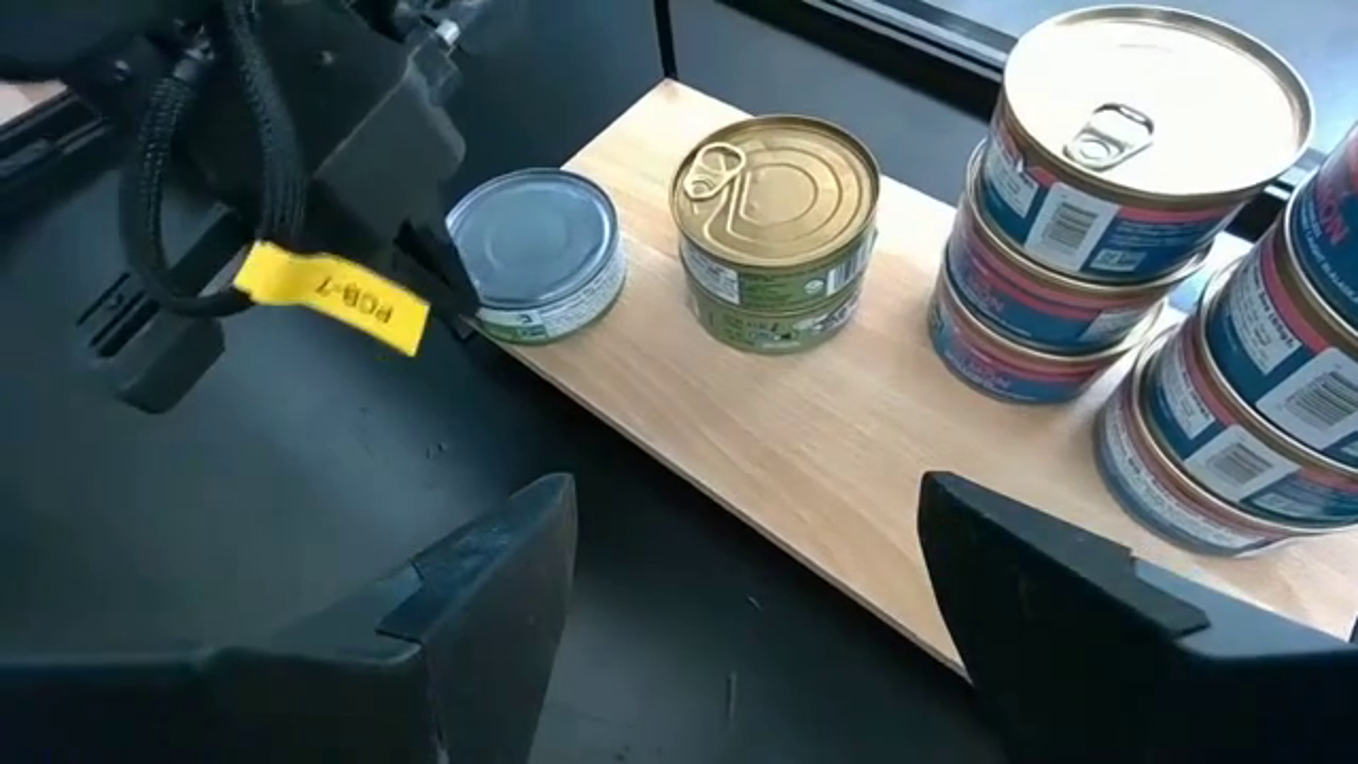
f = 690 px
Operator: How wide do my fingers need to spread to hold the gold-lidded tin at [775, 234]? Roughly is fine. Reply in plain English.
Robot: Best guess: 8 cm.
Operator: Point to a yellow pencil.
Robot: I don't see any yellow pencil in this image.
